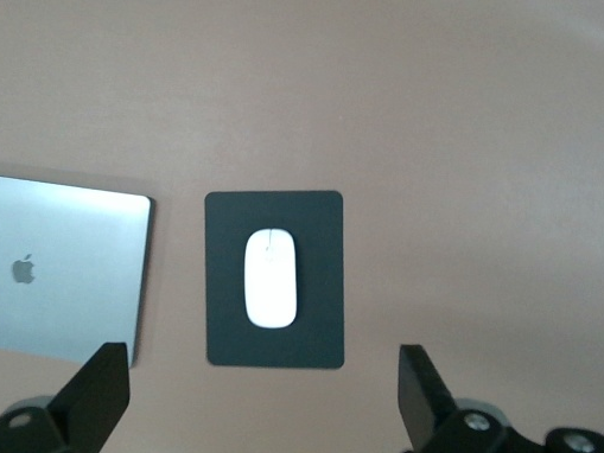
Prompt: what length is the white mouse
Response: approx. 0.112 metres

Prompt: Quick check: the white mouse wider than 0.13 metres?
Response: no

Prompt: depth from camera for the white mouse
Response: approx. 0.517 metres

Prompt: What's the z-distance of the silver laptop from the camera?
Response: approx. 0.560 metres

